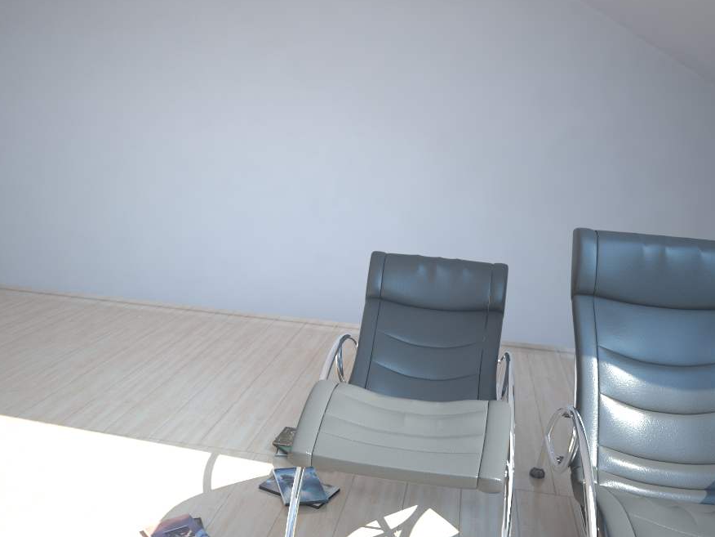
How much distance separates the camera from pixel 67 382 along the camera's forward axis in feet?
14.2

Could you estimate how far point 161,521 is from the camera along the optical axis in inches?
116

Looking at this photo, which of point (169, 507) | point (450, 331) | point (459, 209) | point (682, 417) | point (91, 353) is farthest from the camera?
point (459, 209)

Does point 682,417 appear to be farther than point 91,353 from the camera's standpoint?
No

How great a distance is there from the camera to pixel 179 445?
11.8 feet

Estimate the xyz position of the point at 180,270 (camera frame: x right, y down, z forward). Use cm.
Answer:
(-145, 1, 596)

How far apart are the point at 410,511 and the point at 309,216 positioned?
300 centimetres

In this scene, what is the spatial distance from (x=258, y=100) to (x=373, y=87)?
0.90 meters

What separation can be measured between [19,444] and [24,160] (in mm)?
3232

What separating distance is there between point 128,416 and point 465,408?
2156 mm

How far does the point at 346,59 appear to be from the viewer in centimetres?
542

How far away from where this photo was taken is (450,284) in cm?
377

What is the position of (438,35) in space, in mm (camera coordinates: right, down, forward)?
(596, -1707, 5273)

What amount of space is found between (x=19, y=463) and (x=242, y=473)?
1.01 metres

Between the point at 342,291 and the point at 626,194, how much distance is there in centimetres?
227

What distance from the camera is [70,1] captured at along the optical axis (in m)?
5.68

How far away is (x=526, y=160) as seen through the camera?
5335mm

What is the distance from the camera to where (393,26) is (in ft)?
17.4

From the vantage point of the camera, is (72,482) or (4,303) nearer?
(72,482)

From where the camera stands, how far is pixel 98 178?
593 centimetres

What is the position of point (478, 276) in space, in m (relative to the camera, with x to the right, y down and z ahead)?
(0.63, 0.04, 3.76)

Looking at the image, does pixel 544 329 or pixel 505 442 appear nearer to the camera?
pixel 505 442

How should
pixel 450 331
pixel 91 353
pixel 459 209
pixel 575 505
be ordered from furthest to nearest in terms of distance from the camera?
pixel 459 209 → pixel 91 353 → pixel 450 331 → pixel 575 505
